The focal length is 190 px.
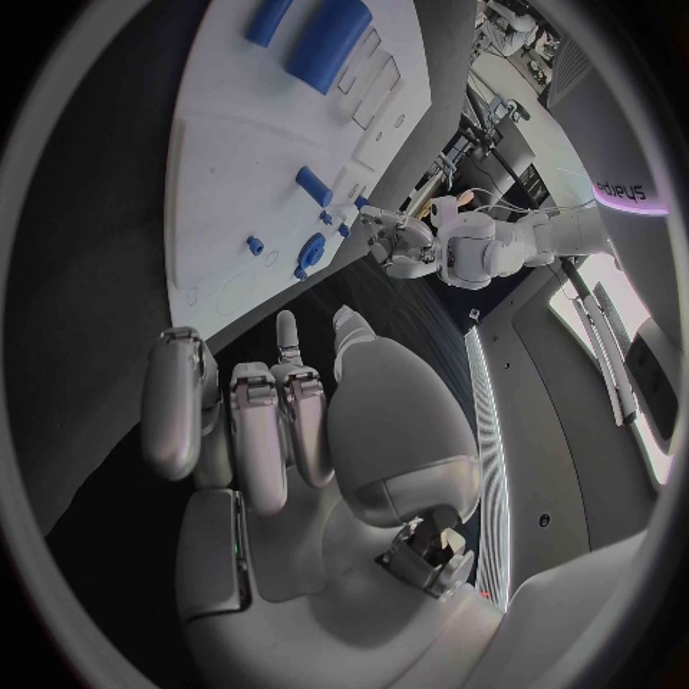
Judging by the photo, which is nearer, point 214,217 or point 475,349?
point 214,217

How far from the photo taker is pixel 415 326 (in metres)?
1.78

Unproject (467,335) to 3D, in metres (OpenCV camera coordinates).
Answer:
(2.011, -0.117, 2.672)

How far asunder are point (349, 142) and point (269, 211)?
0.13 meters

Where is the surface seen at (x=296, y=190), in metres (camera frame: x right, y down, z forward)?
(-0.045, -0.127, 0.171)

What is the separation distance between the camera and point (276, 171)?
0.436ft

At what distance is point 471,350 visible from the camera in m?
2.39

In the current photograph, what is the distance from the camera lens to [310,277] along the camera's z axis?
0.46m

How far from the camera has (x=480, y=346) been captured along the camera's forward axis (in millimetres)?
2255

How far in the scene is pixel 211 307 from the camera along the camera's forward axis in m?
0.20

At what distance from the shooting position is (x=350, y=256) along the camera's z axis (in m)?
0.62

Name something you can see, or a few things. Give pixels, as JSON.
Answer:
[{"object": "purple wall sign", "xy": [626, 190]}]

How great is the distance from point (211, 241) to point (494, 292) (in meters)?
3.28

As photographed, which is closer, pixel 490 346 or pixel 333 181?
pixel 333 181

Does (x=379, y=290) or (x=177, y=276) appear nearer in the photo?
(x=177, y=276)

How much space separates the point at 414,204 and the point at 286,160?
1767 millimetres

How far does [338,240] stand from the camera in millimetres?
411

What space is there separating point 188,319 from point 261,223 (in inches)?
4.56
